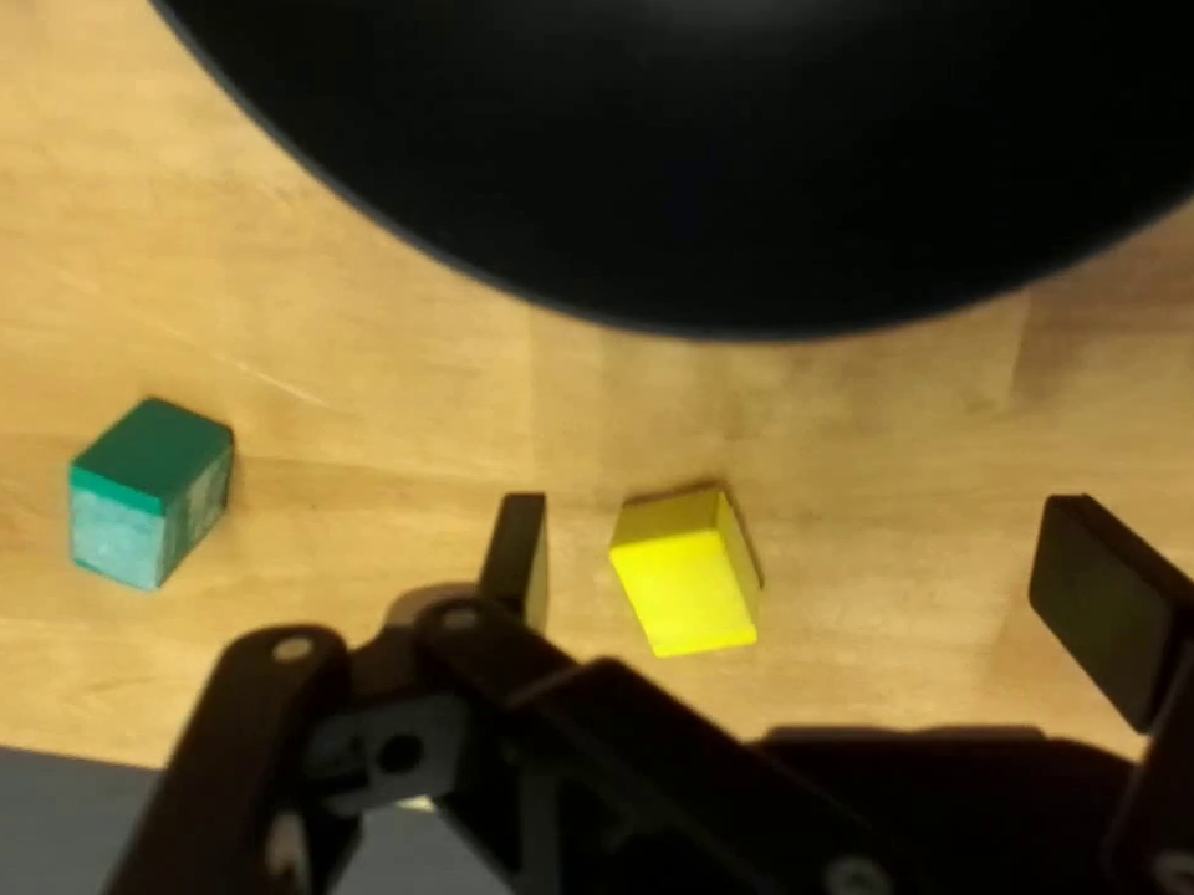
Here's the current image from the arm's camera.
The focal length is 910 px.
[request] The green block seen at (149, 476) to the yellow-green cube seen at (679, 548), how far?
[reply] 129 millimeters
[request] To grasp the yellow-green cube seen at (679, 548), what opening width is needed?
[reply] 33 millimeters
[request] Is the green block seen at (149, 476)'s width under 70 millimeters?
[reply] yes
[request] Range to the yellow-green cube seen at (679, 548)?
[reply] 216 millimeters
